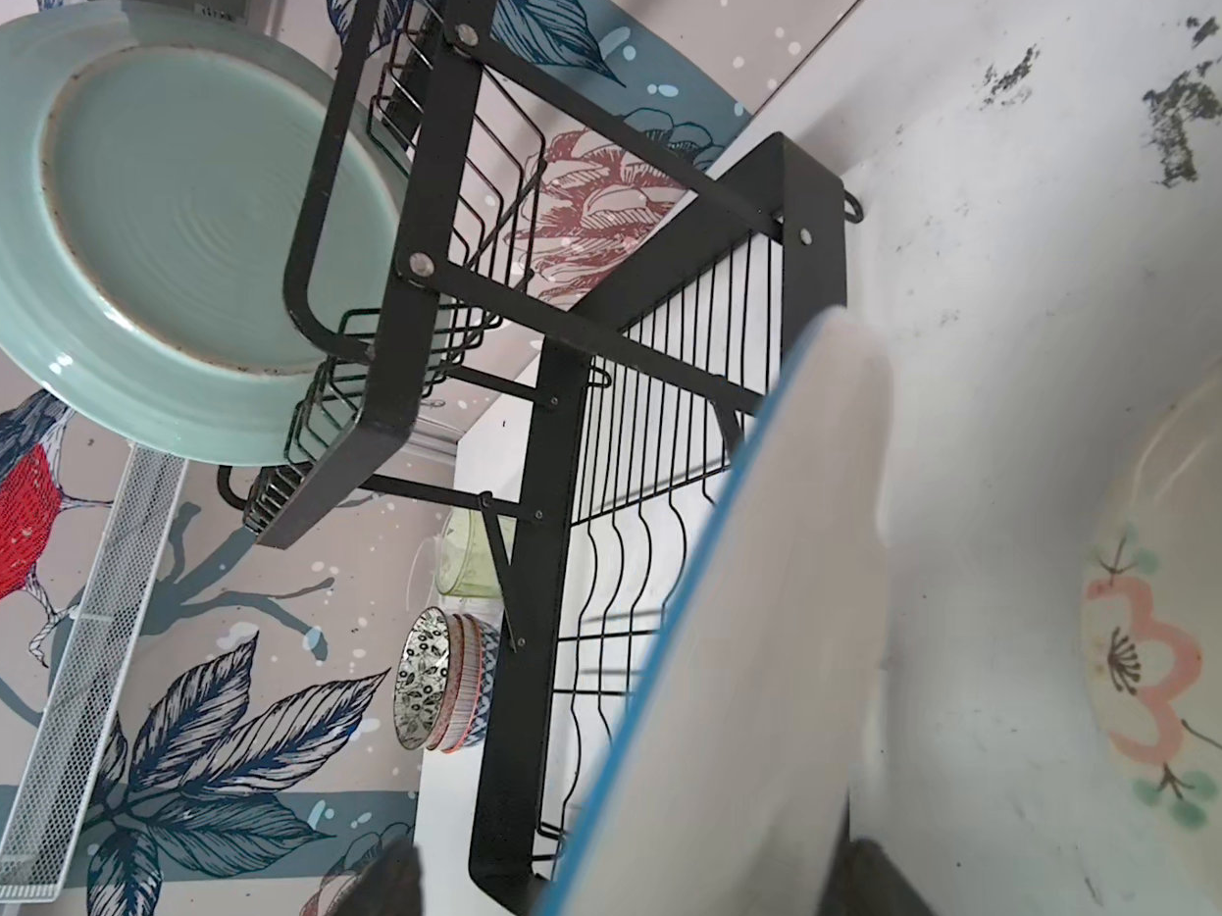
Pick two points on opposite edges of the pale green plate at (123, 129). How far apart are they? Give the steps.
True span ≈ 17.0 cm
Edge pixels: (117, 431), (131, 2)
Apparent span = √((131 - 117)² + (431 - 2)²) = 429 px
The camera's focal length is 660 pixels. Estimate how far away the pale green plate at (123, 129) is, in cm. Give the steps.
Depth = focal length · true span / apparent span = 660 · 17.0 / 429 = 26.2 cm
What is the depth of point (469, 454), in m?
0.918
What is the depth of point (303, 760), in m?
0.791
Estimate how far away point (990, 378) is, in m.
0.302
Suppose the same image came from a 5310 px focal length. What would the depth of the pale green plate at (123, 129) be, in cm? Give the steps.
Depth = focal length · true span / apparent span = 5310 · 17.0 / 429 = 210.4 cm
